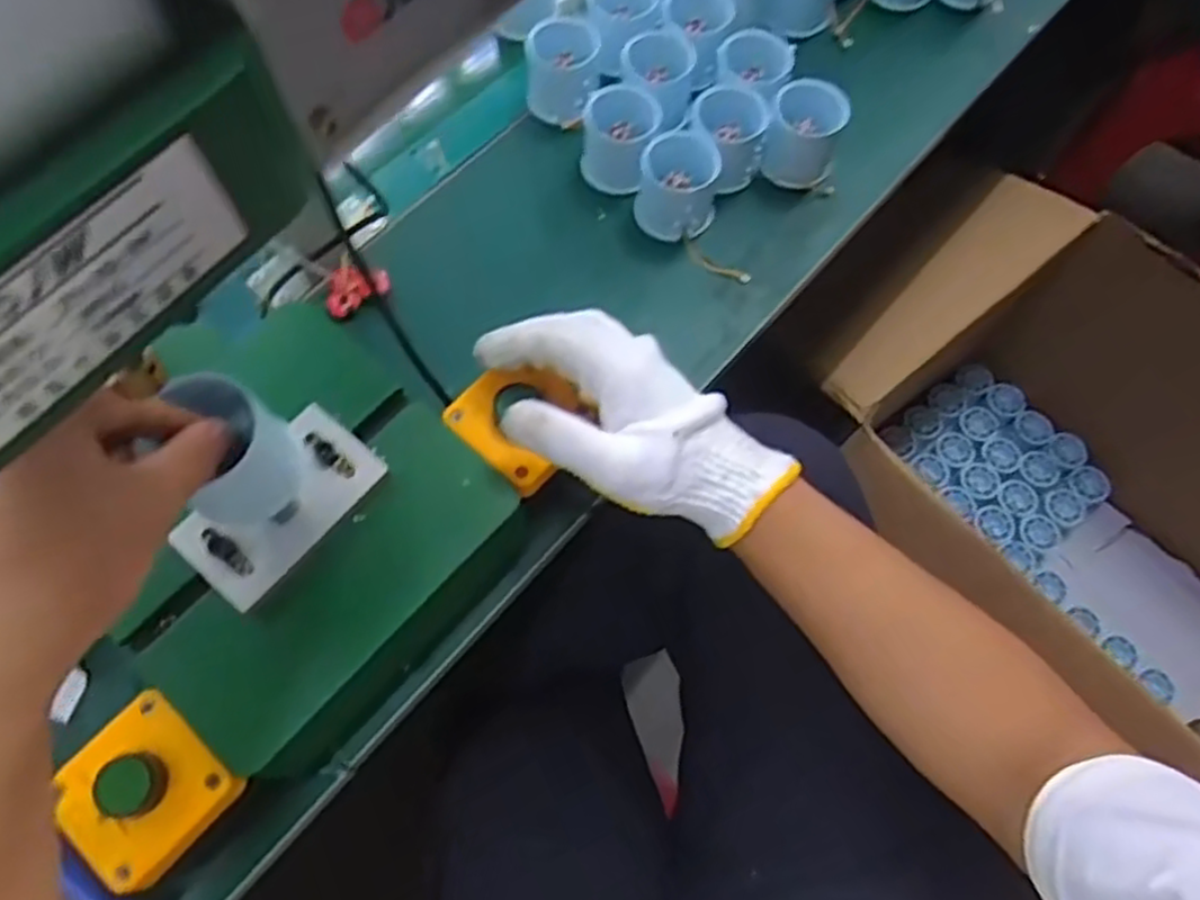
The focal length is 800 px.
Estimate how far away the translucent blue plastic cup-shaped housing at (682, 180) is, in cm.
56.1
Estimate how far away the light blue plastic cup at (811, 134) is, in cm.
58.6
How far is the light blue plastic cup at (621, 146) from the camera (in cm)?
57.1
